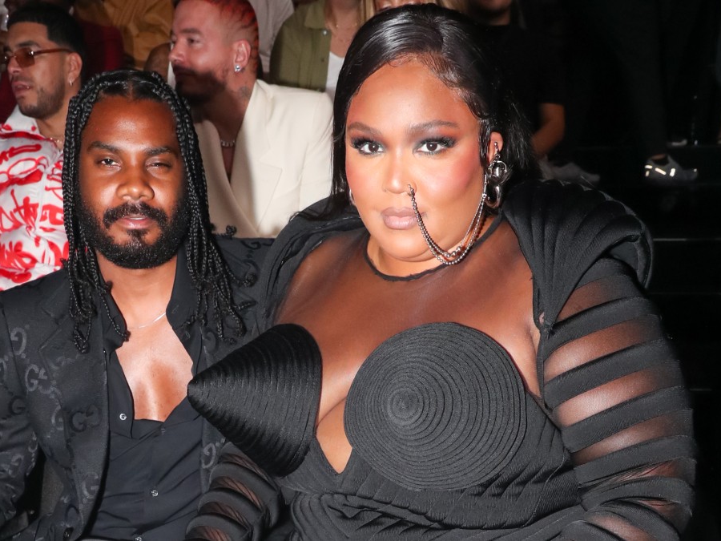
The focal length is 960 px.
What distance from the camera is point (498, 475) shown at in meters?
1.47

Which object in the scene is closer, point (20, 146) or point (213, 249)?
point (213, 249)

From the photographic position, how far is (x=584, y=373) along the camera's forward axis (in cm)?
139

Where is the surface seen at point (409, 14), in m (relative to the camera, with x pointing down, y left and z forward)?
(-0.43, -0.08, 1.60)

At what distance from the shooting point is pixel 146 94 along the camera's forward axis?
2185mm

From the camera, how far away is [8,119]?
11.0 feet

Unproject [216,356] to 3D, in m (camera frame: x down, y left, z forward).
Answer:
(0.19, 0.32, 2.11)

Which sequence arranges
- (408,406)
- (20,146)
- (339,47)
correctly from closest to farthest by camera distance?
1. (408,406)
2. (20,146)
3. (339,47)

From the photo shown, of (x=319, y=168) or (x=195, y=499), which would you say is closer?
(x=195, y=499)

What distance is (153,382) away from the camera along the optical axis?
2134mm

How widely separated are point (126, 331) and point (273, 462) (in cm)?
66

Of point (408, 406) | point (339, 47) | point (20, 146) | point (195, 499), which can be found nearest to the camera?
point (408, 406)

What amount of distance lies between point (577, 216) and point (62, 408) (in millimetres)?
1219

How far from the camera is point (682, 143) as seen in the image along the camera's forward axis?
4.82 metres

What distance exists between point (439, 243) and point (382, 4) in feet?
5.37

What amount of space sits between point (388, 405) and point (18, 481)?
1.04 metres

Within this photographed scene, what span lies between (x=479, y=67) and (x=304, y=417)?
2.15 ft

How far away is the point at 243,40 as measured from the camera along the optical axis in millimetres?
3414

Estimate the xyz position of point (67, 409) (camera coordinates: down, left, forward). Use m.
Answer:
(0.30, 0.64, 2.09)

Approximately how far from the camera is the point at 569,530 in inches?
54.7

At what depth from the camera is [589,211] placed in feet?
4.90

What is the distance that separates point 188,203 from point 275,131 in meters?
1.14
